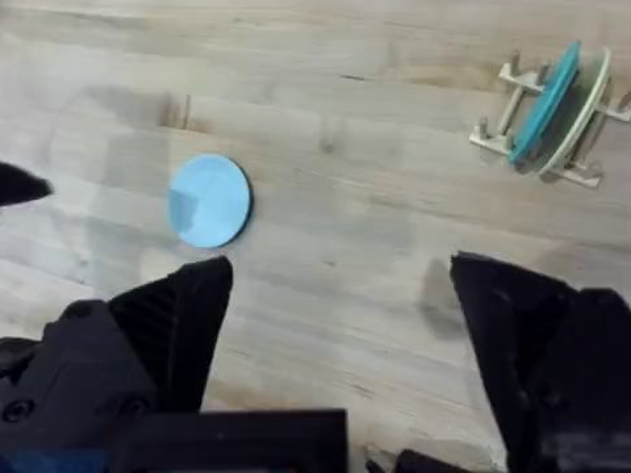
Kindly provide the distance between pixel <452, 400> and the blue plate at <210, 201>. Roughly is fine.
~0.36 m

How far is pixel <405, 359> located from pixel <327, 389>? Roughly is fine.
~0.09 m

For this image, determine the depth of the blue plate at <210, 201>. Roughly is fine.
~0.59 m

